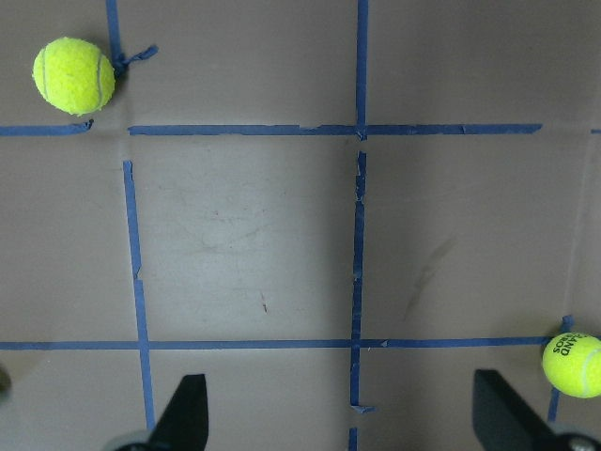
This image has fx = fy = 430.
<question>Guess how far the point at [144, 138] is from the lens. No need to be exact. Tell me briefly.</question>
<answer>Roughly 44 centimeters.</answer>
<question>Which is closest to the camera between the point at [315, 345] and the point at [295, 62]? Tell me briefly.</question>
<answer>Going with the point at [295, 62].</answer>
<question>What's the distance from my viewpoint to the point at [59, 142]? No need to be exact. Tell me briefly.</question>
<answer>44 centimeters or so.</answer>
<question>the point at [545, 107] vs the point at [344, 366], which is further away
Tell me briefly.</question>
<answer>Farther: the point at [344, 366]</answer>
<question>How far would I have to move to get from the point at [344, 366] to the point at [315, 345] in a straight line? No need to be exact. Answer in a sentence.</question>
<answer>That's roughly 4 centimeters.</answer>
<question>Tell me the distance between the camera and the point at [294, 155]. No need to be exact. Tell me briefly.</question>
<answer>Roughly 45 centimeters.</answer>
